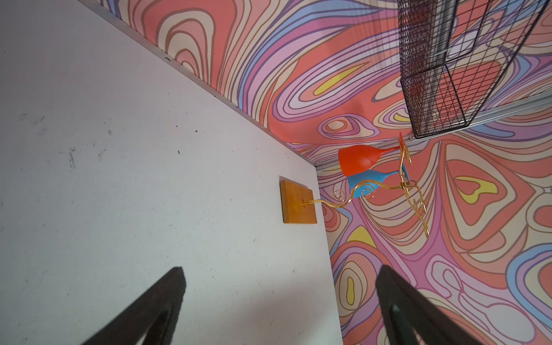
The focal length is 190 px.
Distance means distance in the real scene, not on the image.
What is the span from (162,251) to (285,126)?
1.644 ft

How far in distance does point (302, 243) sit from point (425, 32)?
1.911 ft

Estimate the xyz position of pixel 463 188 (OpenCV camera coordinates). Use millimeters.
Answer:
(650, 62, 674)

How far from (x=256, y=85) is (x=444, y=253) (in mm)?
795

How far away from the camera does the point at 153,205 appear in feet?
0.921

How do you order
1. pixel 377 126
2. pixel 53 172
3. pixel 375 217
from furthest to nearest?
pixel 375 217, pixel 377 126, pixel 53 172

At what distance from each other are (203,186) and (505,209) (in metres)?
0.896

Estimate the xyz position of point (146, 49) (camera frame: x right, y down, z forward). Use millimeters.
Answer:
(-227, -194, 333)

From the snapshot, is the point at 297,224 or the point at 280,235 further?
the point at 297,224

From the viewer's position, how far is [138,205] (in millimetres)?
264

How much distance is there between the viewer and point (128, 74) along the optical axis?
29.7 centimetres

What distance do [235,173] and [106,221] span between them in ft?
0.801

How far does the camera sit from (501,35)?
0.442m

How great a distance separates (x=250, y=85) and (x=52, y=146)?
0.374 m

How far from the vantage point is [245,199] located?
1.481 feet

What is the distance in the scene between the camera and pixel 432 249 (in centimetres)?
67.6

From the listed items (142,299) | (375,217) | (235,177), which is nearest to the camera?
(142,299)

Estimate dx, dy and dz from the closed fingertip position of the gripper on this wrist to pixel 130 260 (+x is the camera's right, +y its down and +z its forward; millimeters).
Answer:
(-184, 56, 148)

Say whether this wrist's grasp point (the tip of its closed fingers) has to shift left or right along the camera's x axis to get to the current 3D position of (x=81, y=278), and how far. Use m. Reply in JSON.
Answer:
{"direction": "left", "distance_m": 0.207}

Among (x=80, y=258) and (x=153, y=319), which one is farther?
(x=80, y=258)

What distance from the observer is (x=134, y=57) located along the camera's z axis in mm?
311

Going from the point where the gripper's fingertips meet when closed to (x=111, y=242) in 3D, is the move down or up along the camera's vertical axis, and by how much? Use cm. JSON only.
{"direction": "down", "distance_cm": 3.1}

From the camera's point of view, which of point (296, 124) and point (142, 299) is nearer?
point (142, 299)

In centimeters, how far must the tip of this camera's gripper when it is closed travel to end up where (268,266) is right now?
40.6

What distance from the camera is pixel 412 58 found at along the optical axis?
44.6 centimetres

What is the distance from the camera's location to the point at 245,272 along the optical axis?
39.7 centimetres

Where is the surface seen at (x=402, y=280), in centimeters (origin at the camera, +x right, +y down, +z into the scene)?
(5.3, 4.4, 8.2)
